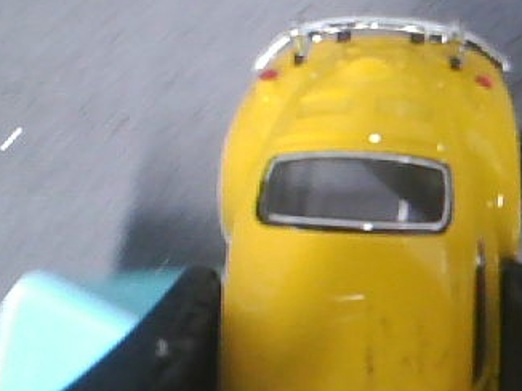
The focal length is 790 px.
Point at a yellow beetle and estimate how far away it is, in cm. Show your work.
Position in the image: (372, 196)
Edge pixels: (225, 286), (499, 288)
Span in pixels = sqrt((499 - 225)^2 + (288 - 286)^2) = 274 px
Real span: about 3.5 cm
Depth = focal length * real span / span in pixels = 790 * 3.5 / 274 = 10.1 cm
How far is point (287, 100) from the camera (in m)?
0.108
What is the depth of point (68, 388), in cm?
7.9
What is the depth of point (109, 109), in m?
0.384
